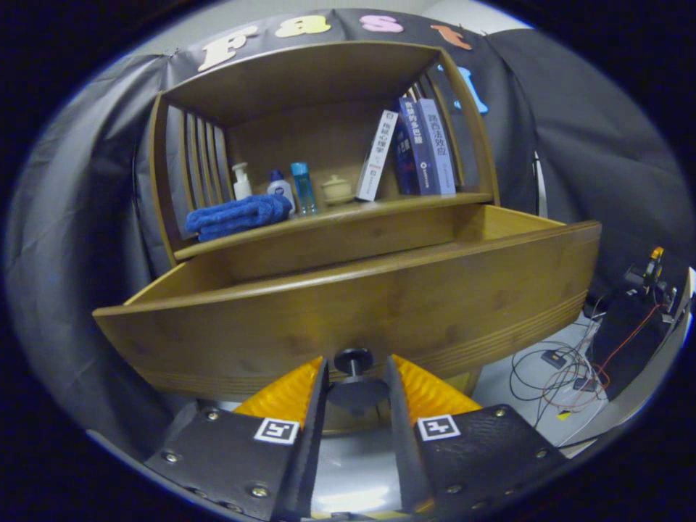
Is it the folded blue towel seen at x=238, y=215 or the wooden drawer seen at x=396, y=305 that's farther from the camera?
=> the folded blue towel
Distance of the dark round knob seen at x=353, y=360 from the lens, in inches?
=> 6 in
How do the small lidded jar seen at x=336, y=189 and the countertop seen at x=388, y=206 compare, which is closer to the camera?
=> the countertop
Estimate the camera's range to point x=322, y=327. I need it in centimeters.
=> 14 cm
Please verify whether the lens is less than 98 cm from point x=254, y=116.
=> yes
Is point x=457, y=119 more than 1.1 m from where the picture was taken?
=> no
